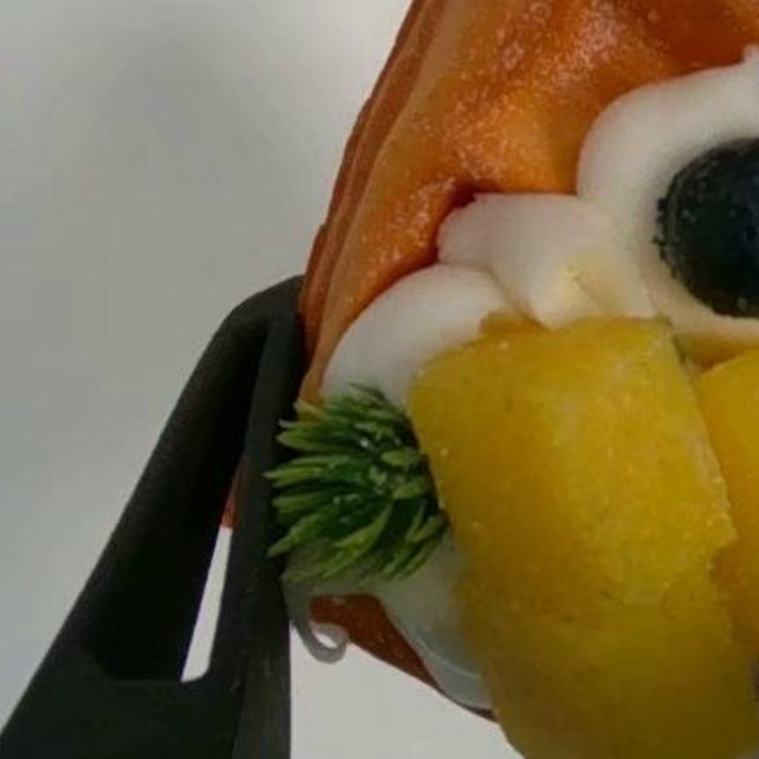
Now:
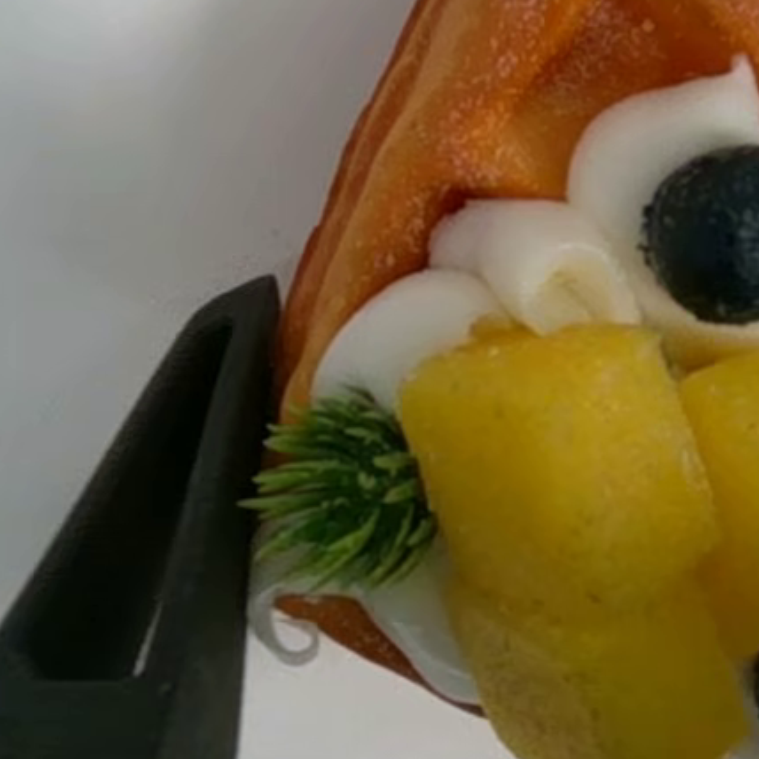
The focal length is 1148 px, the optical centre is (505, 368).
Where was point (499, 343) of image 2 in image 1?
moved
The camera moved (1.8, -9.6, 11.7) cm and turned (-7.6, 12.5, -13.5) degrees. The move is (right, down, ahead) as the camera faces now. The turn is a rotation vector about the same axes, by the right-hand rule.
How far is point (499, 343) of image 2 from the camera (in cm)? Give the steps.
In image 1: it moved, so can't triangulate
Depth ≈ 8.9 cm
